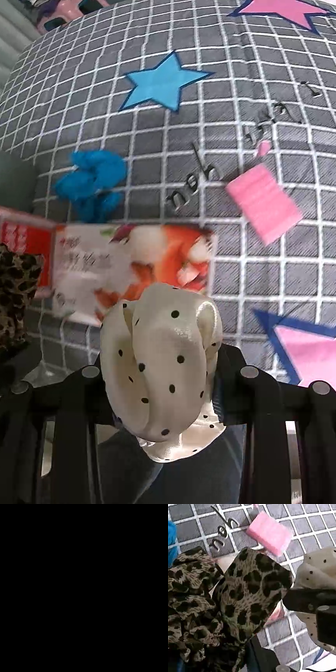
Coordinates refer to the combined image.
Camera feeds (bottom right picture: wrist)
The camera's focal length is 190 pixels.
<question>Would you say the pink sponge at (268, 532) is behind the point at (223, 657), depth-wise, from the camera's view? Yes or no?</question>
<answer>Yes</answer>
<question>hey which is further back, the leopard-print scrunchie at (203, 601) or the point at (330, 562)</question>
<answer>point at (330, 562)</answer>
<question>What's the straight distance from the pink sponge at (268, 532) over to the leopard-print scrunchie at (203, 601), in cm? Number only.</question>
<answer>23.1</answer>
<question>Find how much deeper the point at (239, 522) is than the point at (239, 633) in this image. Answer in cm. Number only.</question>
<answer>21.7</answer>
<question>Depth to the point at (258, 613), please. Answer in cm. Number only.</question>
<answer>9.0</answer>
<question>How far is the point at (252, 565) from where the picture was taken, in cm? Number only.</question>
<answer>9.8</answer>
